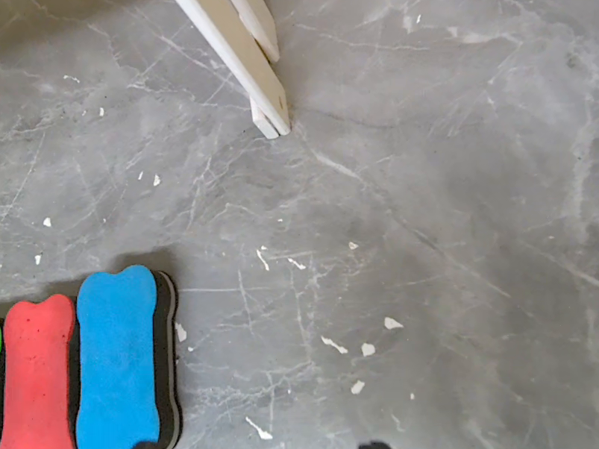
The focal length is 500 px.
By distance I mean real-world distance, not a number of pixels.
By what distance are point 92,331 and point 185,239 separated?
5.4 cm

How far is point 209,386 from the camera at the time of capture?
0.21 meters

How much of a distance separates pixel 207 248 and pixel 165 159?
0.159ft

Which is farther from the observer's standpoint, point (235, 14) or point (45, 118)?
point (45, 118)

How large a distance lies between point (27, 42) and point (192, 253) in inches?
6.68

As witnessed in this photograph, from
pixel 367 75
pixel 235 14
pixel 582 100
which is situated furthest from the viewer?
pixel 367 75

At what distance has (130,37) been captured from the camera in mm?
259

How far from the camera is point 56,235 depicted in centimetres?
24.7

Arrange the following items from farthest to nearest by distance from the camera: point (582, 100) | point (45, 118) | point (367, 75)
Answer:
1. point (45, 118)
2. point (367, 75)
3. point (582, 100)

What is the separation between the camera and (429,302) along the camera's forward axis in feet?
0.65

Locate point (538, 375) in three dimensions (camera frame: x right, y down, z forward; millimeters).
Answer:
(80, 47, 186)

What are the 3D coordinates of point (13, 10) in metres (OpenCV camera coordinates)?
(-0.178, -0.124, 0.287)

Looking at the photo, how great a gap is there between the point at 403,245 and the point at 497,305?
0.124 ft

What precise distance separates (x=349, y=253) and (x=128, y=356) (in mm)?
98

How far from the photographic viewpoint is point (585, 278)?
0.615ft

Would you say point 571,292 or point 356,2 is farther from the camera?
point 356,2

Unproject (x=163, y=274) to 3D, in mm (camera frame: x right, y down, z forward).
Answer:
(-61, 21, 221)

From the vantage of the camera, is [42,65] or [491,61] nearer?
[491,61]

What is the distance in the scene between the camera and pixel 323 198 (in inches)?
8.48

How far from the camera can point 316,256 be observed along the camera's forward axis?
21.1 centimetres

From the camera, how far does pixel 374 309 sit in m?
0.20

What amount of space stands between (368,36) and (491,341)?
127 millimetres

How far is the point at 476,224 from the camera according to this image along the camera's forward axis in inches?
7.85
